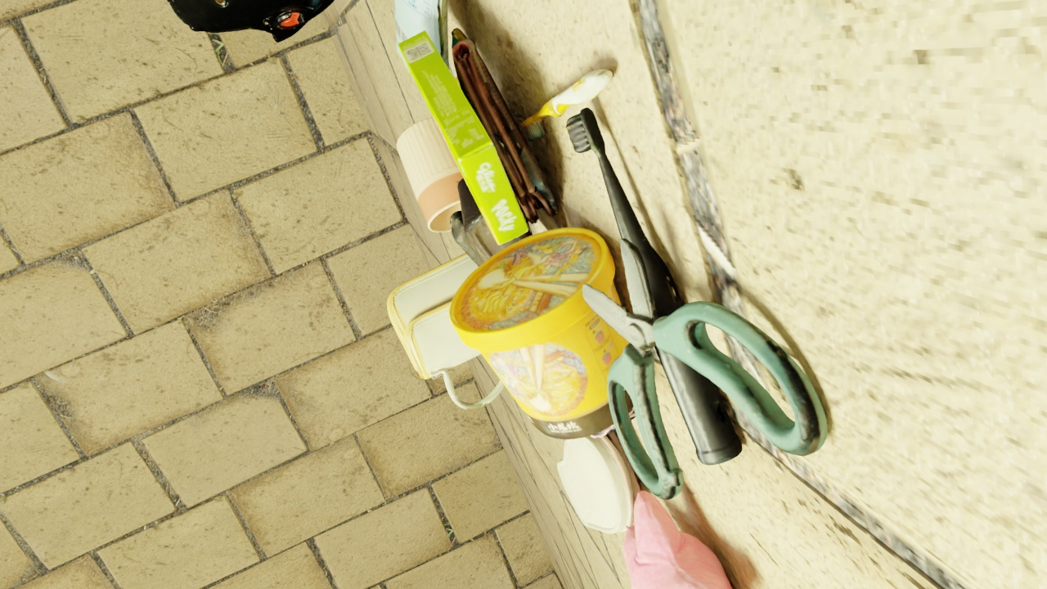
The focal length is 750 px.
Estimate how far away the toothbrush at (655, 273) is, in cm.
42.5
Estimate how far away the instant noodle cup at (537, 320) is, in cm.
53.6
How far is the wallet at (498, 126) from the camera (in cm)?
56.6
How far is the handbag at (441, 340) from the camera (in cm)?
91.6
